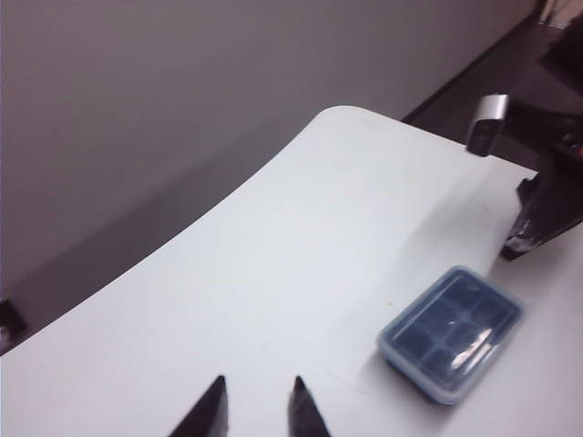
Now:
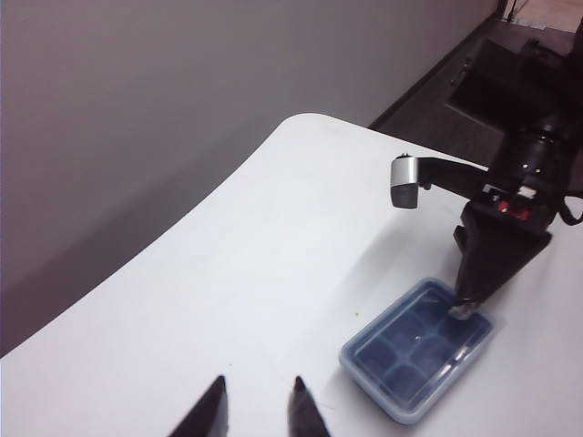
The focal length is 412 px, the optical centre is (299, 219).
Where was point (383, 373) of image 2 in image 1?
[422, 357]
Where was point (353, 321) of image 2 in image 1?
[389, 309]
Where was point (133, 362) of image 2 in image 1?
[177, 337]
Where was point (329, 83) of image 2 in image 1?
[360, 80]
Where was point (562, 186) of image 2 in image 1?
moved
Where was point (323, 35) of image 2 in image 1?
[356, 32]
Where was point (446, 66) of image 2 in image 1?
[478, 66]
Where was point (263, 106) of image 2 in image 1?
[295, 102]
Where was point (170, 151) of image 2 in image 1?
[205, 143]
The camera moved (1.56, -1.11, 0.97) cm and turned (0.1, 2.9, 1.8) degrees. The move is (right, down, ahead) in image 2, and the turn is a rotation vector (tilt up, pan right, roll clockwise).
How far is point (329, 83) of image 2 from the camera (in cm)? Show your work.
In image 1: (360, 80)
Lens distortion: small
Without the rotation = (360, 80) rotated by (-0.1, -2.9, -1.8) degrees = (334, 80)
Shift in x = 334 - 329 = 5 px, too small to triangulate
Depth by eye ≈ 121.8 cm
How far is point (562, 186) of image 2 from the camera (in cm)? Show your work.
In image 1: it moved, so can't triangulate
Depth by eye ≈ 29.9 cm
